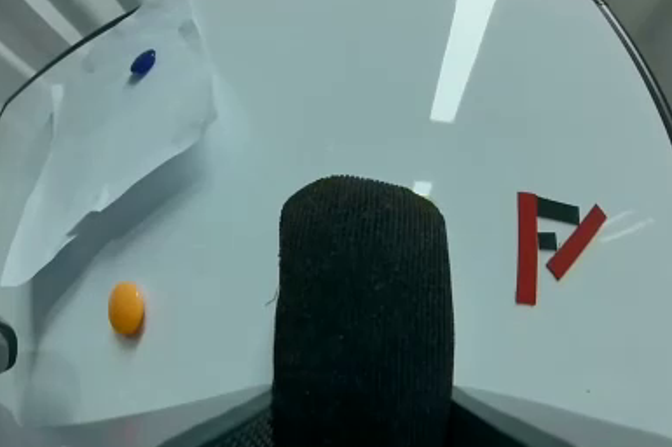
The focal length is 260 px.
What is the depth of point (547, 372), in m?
0.102
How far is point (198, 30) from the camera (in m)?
0.176
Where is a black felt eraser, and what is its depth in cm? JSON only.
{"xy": [362, 400], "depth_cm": 7.9}
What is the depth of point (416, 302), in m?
0.088
